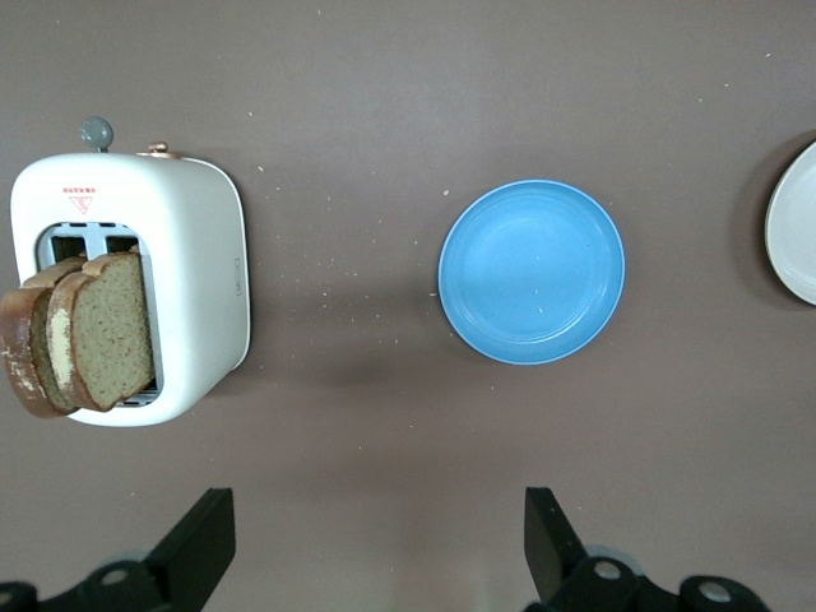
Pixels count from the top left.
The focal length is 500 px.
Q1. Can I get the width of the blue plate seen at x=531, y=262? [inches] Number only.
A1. 7.8

